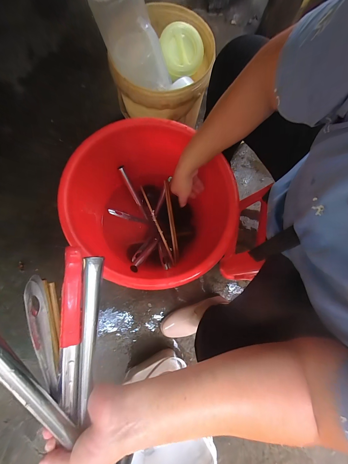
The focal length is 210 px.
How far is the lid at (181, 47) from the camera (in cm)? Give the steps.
Edges: (174, 21), (191, 76)
Real size ≈ 16.5 cm
Apparent size = √((191 - 174)² + (76 - 21)²) = 58 px
Distance = focal length · real size / apparent size = 210 · 16.5 / 58 = 59.7 cm
